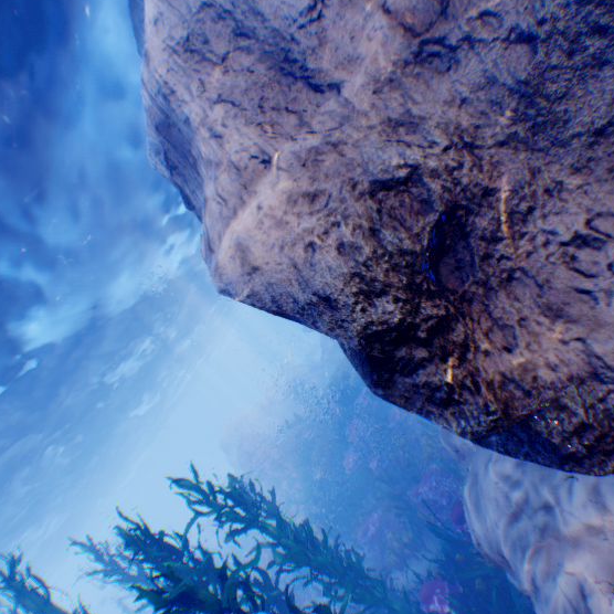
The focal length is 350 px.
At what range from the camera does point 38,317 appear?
10.7 m

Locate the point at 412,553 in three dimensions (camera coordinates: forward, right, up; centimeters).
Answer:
(1009, 300, -699)

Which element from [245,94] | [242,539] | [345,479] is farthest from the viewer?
[242,539]

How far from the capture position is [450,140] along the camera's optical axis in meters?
2.91

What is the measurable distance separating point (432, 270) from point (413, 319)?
0.54m

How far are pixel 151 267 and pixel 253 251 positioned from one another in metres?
14.5

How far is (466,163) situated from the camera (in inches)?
113

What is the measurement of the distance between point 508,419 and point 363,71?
330 cm

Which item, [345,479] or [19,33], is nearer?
[19,33]

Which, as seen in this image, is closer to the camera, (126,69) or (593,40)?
(593,40)

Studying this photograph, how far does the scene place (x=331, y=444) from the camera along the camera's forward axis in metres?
16.7

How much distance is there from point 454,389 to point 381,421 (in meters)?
14.0

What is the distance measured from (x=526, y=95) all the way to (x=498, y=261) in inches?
54.5

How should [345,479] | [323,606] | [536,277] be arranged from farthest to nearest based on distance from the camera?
[345,479]
[323,606]
[536,277]

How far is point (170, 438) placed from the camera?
76634 millimetres

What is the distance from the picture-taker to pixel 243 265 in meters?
2.96

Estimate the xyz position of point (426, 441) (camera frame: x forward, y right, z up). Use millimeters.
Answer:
(11794, 4007, -4460)

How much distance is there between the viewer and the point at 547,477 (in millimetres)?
3623

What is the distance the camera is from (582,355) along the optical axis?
260 centimetres

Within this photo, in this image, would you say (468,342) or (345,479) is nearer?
(468,342)

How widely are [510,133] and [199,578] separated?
7.24m

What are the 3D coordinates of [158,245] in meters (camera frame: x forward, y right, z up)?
(15.11, -6.31, 2.63)

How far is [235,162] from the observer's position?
11.3 feet
